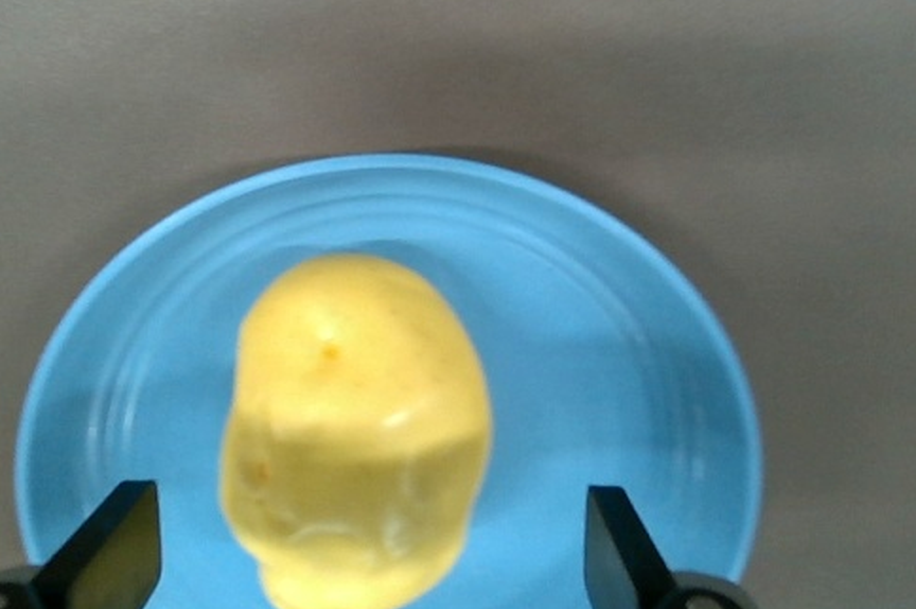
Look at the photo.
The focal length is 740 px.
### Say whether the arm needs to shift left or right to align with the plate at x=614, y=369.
right

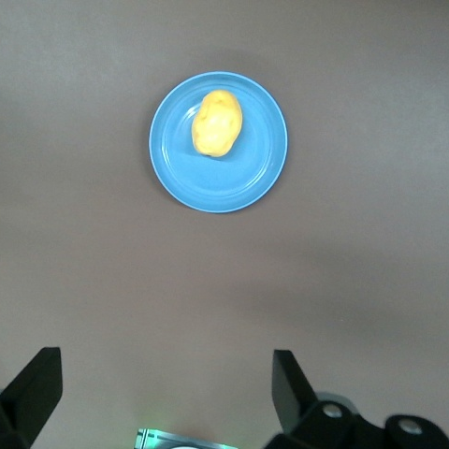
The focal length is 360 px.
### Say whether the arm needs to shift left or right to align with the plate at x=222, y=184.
right

